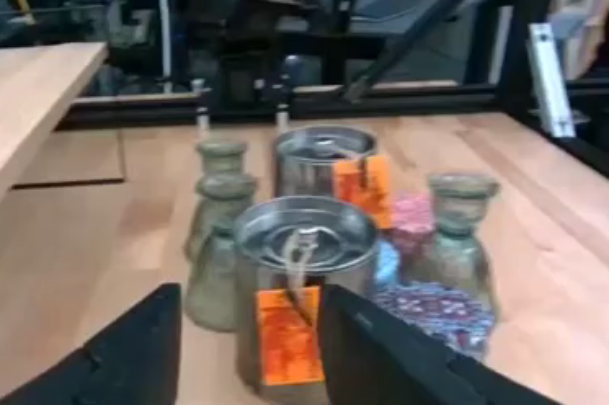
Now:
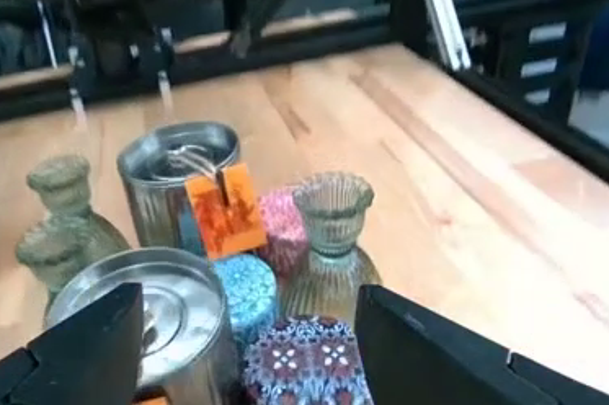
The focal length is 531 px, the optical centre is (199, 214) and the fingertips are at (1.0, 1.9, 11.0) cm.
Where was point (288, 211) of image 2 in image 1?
[406, 210]
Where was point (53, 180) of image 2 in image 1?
[217, 150]
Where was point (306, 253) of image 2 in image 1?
[425, 240]
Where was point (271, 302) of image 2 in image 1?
[394, 271]
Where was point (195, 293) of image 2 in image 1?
[349, 232]
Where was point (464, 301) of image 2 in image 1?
[559, 307]
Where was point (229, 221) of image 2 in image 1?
[364, 202]
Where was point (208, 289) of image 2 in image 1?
[360, 231]
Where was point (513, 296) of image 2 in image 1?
out of view
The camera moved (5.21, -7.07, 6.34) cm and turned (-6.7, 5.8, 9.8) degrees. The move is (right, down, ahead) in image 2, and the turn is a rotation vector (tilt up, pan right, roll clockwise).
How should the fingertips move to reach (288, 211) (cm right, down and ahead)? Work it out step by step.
Same point in image 1: (406, 210)
Lens distortion: small
Without the rotation = (406, 210) rotated by (6.7, -5.8, -9.8) degrees = (340, 119)
Parallax in y = 119 - 211 = -92 px
Pixels from centre = 119 - 214 = -95 px
Depth = (focal length × move down - pixels from centre × move ahead) / parallax = (531 × (-7.07) - (-95) × 6.34) / (-92) = (-3754.17 - (-602.3)) / (-92) = -3151.87 / (-92) = 34.3 cm
Right of the camera = (x - centre x) × depth / focal length = (288 - 199) × 34.3 / 531 = 5.7 cm
Down from the camera = (y - centre y) × depth / focal length = (211 - 214) × 34.3 / 531 = -0.2 cm
From the fingertips = (right, down, depth) - fingertips = (5.7, -0.2, 34.3) - (1.0, 1.9, 11.0) = (4.7, -2.1, 23.3) cm
Between the fingers? no
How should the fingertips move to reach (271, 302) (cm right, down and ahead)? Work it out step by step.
Same point in image 1: (394, 271)
Lens distortion: small
Without the rotation = (394, 271) rotated by (6.7, -5.8, -9.8) degrees = (336, 180)
Parallax in y = 180 - 302 = -122 px
Pixels from centre = 180 - 214 = -34 px
Depth = (focal length × move down - pixels from centre × move ahead) / parallax = (531 × (-7.07) - (-34) × 6.34) / (-122) = (-3754.17 - (-215.56)) / (-122) = -3538.61 / (-122) = 29.0 cm
Right of the camera = (x - centre x) × depth / focal length = (271 - 199) × 29.0 / 531 = 3.9 cm
Down from the camera = (y - centre y) × depth / focal length = (302 - 214) × 29.0 / 531 = 4.8 cm
From the fingertips = (right, down, depth) - fingertips = (3.9, 4.8, 29.0) - (1.0, 1.9, 11.0) = (2.9, 2.9, 18.0) cm
Between the fingers? no
